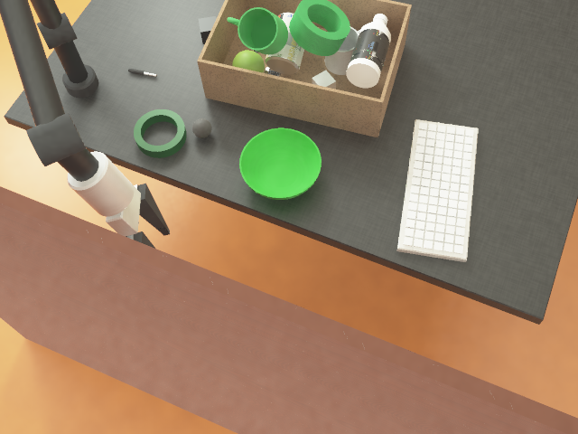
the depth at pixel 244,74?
roughly 1.39 metres
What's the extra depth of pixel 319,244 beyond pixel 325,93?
roughly 0.67 metres
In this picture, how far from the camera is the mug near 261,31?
roughly 1.44 metres
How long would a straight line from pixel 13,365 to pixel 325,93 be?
roughly 1.17 metres
